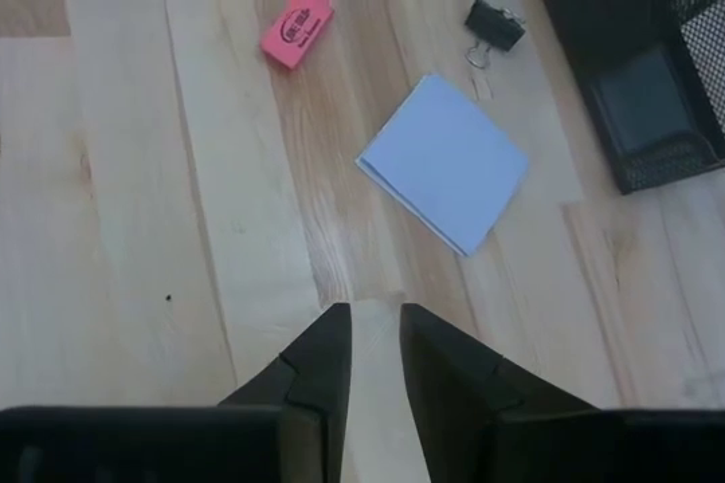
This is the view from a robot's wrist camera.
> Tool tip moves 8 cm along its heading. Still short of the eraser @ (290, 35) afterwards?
Yes
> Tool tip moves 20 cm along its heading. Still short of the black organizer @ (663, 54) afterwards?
Yes
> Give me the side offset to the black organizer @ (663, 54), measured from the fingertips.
9 in right.
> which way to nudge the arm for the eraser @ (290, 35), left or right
Should be left.
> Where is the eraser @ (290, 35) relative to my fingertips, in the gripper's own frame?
The gripper should go 1 in left, 3 in up and 6 in forward.
